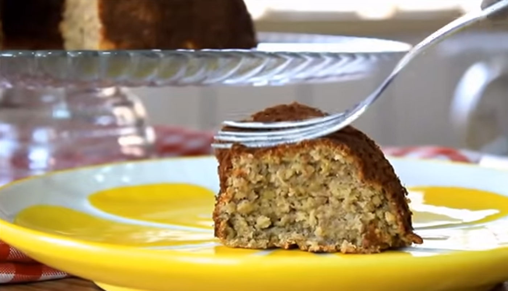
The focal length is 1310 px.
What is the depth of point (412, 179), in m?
0.65
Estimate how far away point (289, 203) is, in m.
0.51
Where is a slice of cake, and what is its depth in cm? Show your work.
Pixel: (311, 194)
Edge pixels: (221, 184), (407, 204)
Size in the image = √((407 - 221)² + (204 - 184)²) = 187 px
Physical size ≈ 7.2 cm
Distance = focal length × physical size / size in the image = 1310 × 7.2 / 187 = 50.4 cm
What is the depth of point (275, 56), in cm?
55.9
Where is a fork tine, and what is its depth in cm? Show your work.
Pixel: (271, 134)
Edge pixels: (216, 140), (335, 123)
Size in the image = √((335 - 216)² + (140 - 123)²) = 120 px
Physical size ≈ 4.7 cm
Distance = focal length × physical size / size in the image = 1310 × 4.7 / 120 = 51.3 cm
